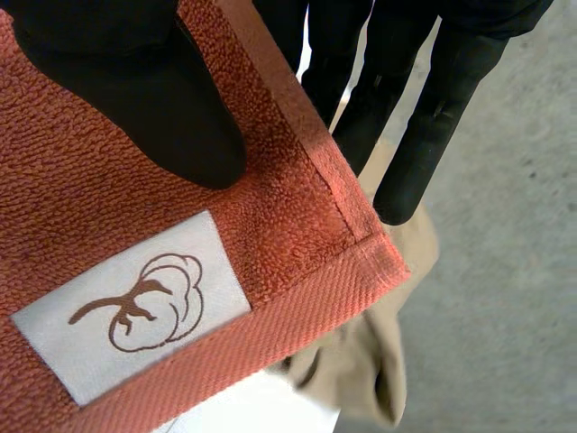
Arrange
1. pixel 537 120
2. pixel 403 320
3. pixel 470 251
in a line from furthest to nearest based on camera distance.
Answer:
pixel 403 320
pixel 470 251
pixel 537 120

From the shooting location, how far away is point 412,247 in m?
0.364

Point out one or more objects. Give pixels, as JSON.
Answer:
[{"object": "white label", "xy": [131, 306]}]

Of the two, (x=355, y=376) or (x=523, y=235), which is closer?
(x=355, y=376)

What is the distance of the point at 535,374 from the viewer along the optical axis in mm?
677

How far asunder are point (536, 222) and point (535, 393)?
1.224ft

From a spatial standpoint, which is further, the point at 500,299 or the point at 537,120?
the point at 500,299

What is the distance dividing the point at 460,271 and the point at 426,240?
337mm

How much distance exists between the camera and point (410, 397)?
2.745ft

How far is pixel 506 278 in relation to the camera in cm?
62.6

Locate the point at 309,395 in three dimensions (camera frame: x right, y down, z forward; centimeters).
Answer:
(1.8, 13.2, 25.6)

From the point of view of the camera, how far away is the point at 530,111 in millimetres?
512

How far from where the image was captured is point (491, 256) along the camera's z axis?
621 mm

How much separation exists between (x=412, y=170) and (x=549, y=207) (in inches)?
22.04

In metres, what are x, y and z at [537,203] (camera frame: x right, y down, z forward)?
(0.399, -0.016, 0.556)

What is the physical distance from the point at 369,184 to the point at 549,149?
1.185 feet

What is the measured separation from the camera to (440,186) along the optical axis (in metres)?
0.610

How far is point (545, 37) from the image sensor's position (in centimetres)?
47.2
